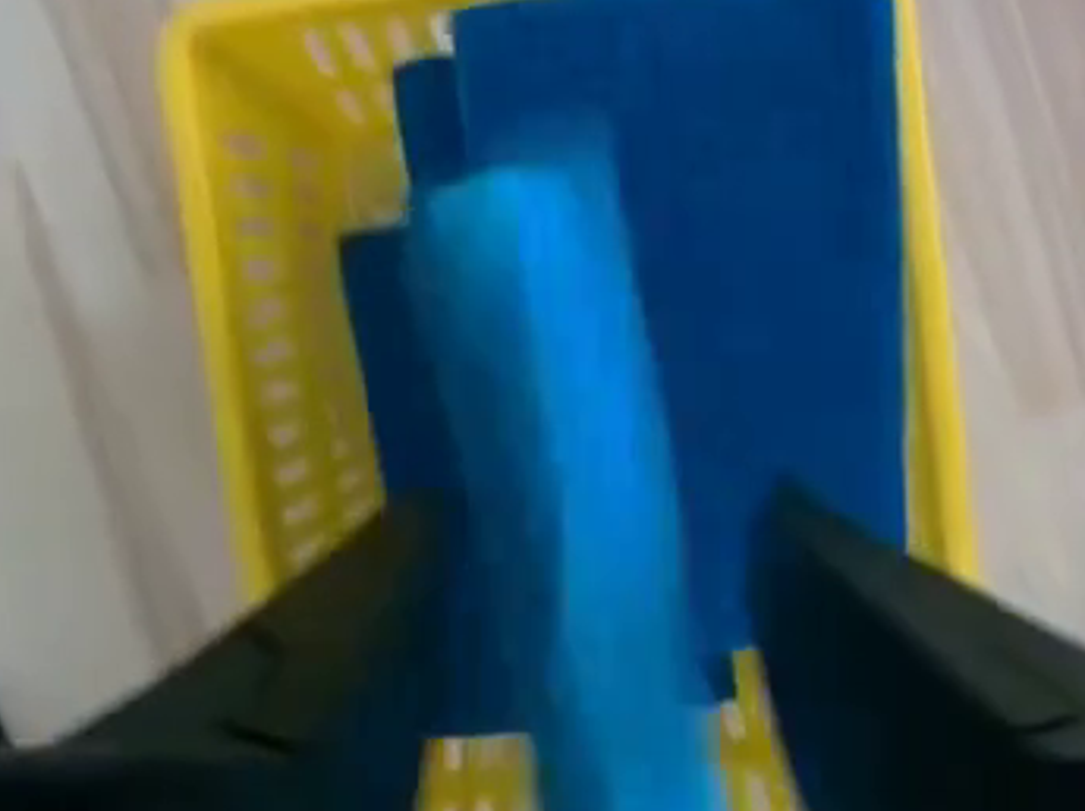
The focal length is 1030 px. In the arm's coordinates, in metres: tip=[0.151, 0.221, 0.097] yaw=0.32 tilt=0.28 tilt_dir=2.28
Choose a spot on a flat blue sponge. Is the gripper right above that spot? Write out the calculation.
Flat blue sponge: at (567, 564)
Spot straight below the gripper: (614, 540)
Error right in the image: about -0.004 m
Error up in the image: about 0.001 m
Image right, in the arm's axes = (cos(yaw), sin(yaw)) = (cos(0.32), sin(0.32)) = (0.949, 0.315)
Image up, in the arm's axes = (-sin(yaw), cos(yaw)) = (-0.315, 0.949)
Move = error right * image right + error up * image up = -0.004 * (0.949, 0.315) + 0.001 * (-0.315, 0.949) = (-0.004, 0.000) m
Target = tip + move = (0.151, 0.221) + (-0.004, 0.000) = (0.147, 0.221) m
Distance to move = sqrt((-0.004)^2 + 0.000^2) = 0.004 m
Lined up (within 0.02 m)? 0.004 < 0.02, so yes
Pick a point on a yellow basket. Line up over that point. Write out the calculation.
Yellow basket: at (221, 281)
Spot straight below the gripper: (614, 540)
Error right in the image: about -0.063 m
Error up in the image: about 0.027 m
Image right, in the arm's axes = (cos(yaw), sin(yaw)) = (cos(0.32), sin(0.32)) = (0.949, 0.315)
Image up, in the arm's axes = (-sin(yaw), cos(yaw)) = (-0.315, 0.949)
Move = error right * image right + error up * image up = -0.063 * (0.949, 0.315) + 0.027 * (-0.315, 0.949) = (-0.068, 0.006) m
Target = tip + move = (0.151, 0.221) + (-0.068, 0.006) = (0.083, 0.227) m
Distance to move = sqrt((-0.068)^2 + 0.006^2) = 0.068 m
Lined up before the move (within 0.02 m)? 0.068 >= 0.02, so no
